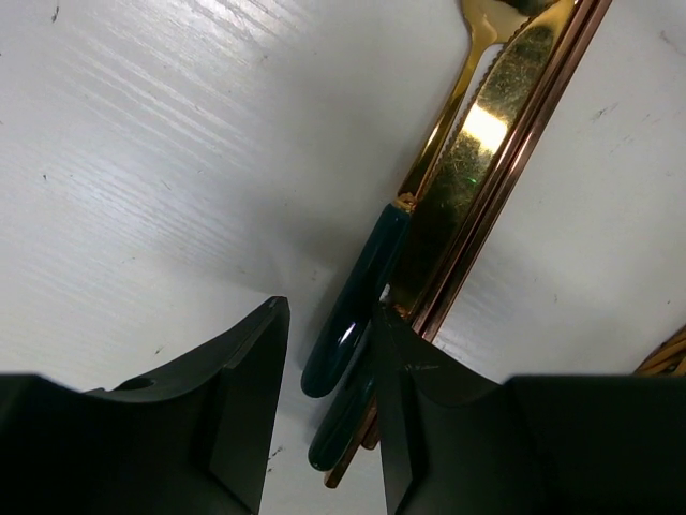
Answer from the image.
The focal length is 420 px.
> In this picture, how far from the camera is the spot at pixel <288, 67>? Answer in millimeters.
Approx. 124 millimeters
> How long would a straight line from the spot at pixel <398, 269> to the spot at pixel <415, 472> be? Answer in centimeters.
Approx. 9.3 centimeters
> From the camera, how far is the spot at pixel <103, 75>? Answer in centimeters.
Approx. 12.2 centimeters
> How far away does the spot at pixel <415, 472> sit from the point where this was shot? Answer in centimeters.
Approx. 6.4 centimeters
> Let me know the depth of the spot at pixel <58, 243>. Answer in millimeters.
Approx. 142 millimeters
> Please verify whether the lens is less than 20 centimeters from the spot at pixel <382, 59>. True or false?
True
